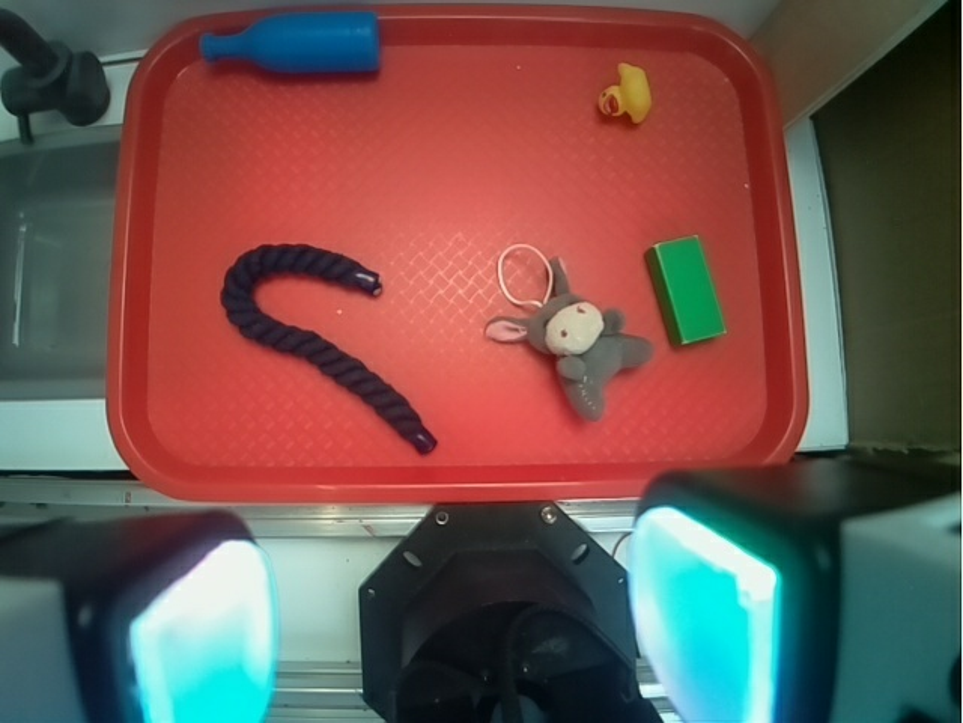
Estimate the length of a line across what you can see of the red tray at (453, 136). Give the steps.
Physical size ≈ 40.9 cm
Edge pixels: (115, 258), (795, 248)
Apparent size = sqrt((795 - 115)^2 + (258 - 248)^2) = 680 px
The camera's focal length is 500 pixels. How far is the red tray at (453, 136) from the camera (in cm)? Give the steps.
Distance = focal length * physical size / apparent size = 500 * 40.9 / 680 = 30.1 cm
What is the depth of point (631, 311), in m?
0.296
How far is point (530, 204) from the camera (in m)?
0.300
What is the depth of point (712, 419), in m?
0.294
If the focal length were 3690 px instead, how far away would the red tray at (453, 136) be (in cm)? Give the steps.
Distance = focal length * physical size / apparent size = 3690 * 40.9 / 680 = 221.9 cm
